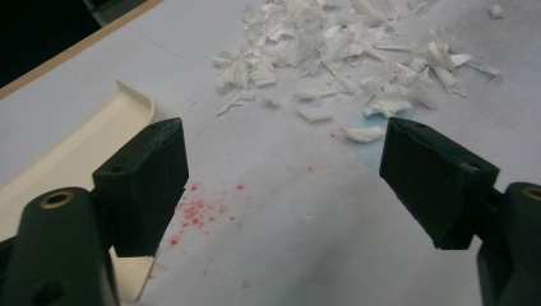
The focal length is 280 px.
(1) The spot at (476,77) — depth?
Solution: 18.3 cm or so.
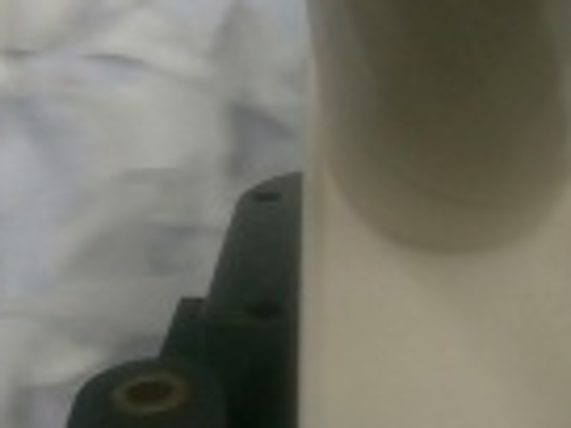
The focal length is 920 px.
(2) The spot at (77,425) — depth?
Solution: 7.0 cm or so.
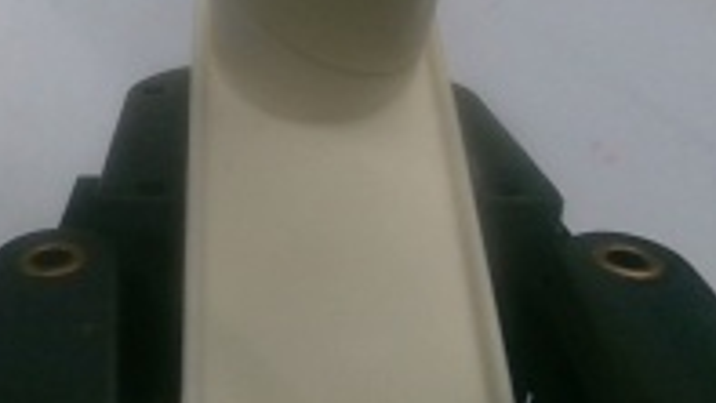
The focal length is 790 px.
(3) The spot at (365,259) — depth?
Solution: 8.0 cm or so.
